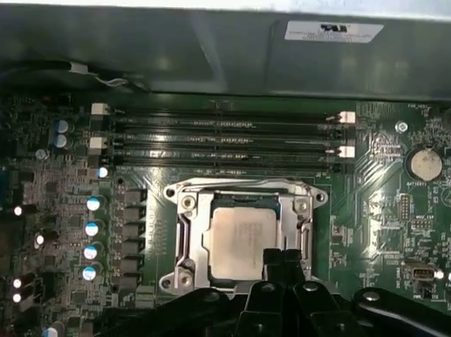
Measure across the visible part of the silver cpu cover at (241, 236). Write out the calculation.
True size ≈ 8.2 cm
Edge pixels: (176, 236), (311, 237)
Size in pixels = √((311 − 176)² + (237 − 236)²) = 135 px
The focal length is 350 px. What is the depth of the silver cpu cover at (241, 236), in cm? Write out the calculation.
Distance from the camera = focal length × true size ÷ size in pixels = 350 × 8.2 ÷ 135 = 21.3 cm
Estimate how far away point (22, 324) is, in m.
0.203
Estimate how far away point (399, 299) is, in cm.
10.5
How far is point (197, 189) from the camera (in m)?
0.215
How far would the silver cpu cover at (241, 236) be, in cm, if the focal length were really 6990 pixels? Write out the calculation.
Distance from the camera = focal length × true size ÷ size in pixels = 6990 × 8.2 ÷ 135 = 424.6 cm
